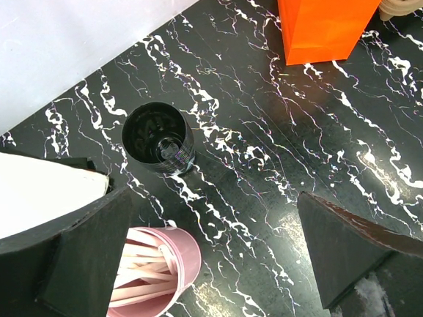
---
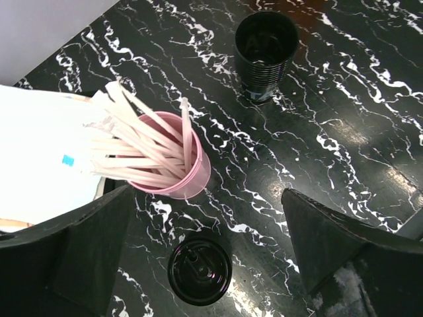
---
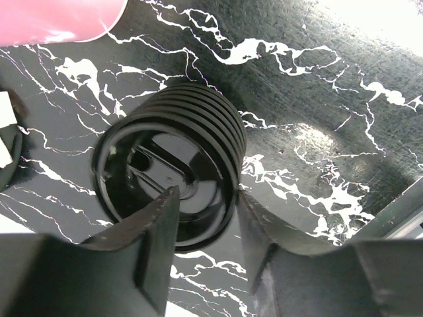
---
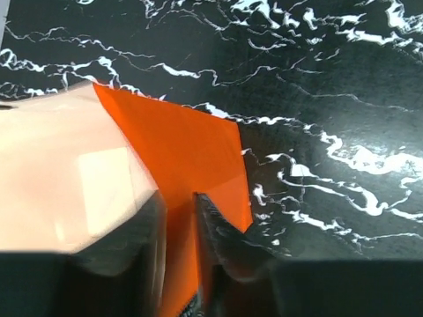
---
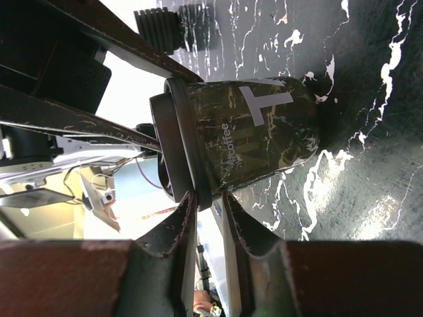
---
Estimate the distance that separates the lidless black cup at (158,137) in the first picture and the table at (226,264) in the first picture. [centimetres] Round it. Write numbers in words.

twenty-three centimetres

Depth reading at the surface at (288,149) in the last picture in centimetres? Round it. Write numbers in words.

sixteen centimetres

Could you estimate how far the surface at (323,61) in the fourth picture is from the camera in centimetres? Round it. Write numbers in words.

thirty-six centimetres

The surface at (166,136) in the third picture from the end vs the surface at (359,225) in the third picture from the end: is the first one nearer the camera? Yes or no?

yes

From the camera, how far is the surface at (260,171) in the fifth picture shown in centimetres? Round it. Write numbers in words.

sixteen centimetres

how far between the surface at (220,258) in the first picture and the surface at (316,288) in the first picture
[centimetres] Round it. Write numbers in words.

fifteen centimetres

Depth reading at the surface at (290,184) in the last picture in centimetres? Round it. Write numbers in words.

twenty-four centimetres

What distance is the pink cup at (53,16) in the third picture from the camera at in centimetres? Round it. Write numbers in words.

fourteen centimetres

